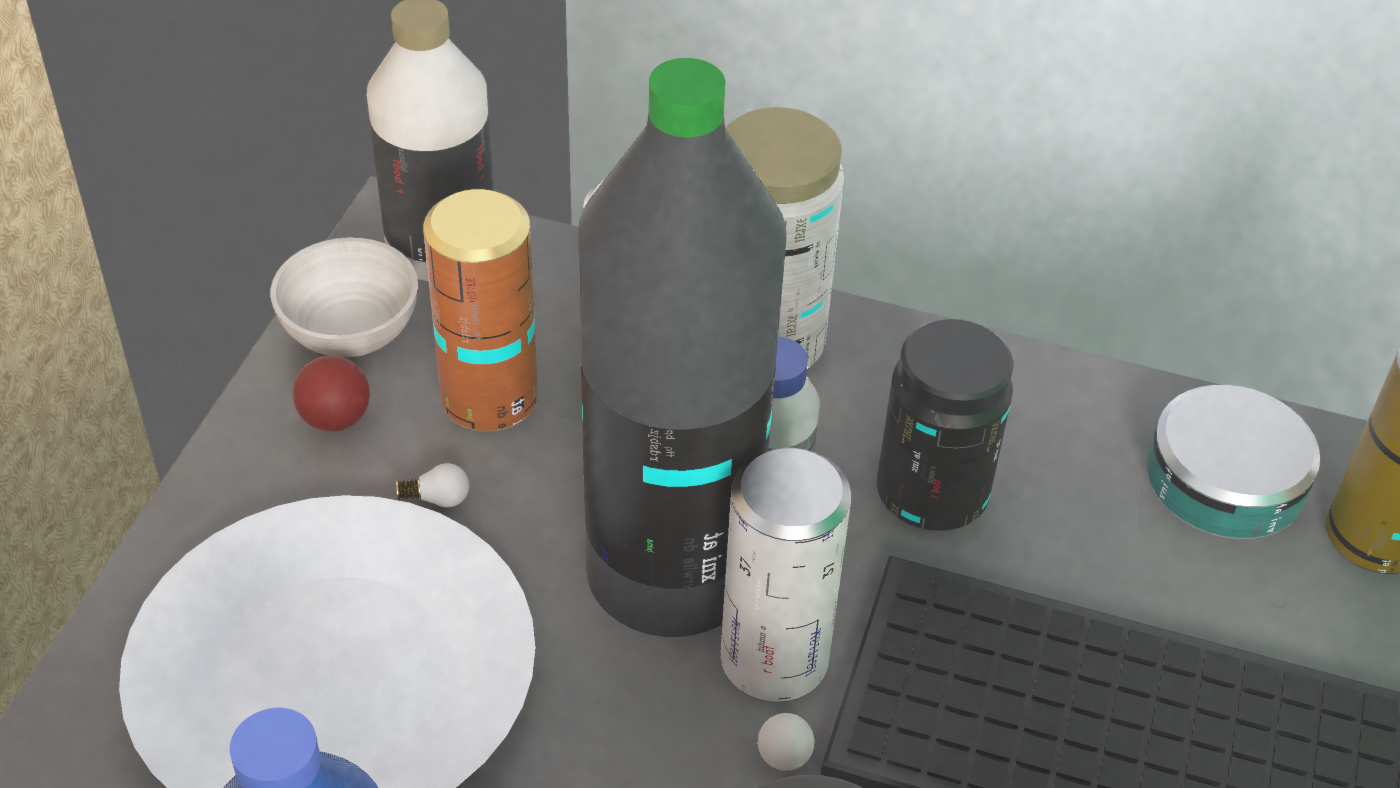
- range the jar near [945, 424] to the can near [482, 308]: 23.9 cm
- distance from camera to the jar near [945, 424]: 92.9 cm
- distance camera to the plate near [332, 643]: 93.0 cm
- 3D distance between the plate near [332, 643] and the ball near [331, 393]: 14.1 cm
